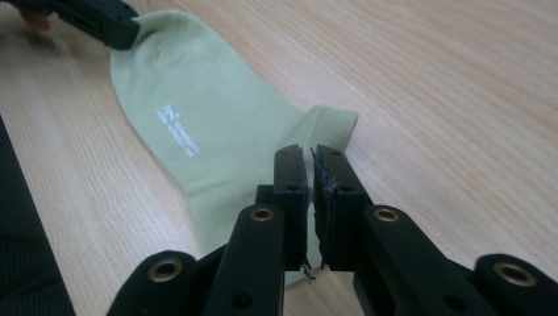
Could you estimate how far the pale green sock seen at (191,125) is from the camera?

0.164 m

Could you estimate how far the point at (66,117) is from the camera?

0.174 m

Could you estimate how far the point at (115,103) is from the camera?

0.177 m

